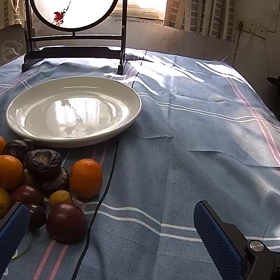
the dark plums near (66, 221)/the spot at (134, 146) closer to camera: The dark plums near (66, 221).
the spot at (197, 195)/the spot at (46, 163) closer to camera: The spot at (46, 163).
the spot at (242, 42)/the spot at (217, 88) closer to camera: The spot at (217, 88).
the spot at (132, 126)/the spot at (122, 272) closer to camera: The spot at (122, 272).
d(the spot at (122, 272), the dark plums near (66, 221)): 0.071 m.
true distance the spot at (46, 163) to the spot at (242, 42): 1.396 m.
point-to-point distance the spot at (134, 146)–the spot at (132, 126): 0.057 m.
